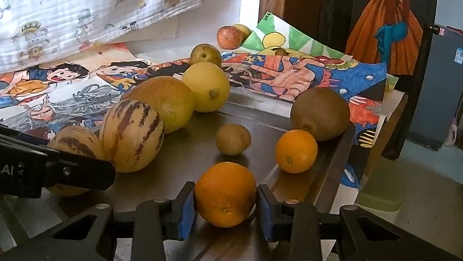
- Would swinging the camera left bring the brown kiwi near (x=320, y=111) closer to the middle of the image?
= no
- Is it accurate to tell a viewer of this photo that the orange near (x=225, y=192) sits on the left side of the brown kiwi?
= yes
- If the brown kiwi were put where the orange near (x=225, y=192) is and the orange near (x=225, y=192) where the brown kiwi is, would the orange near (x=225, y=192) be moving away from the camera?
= yes
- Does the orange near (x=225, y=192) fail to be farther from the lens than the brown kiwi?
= yes
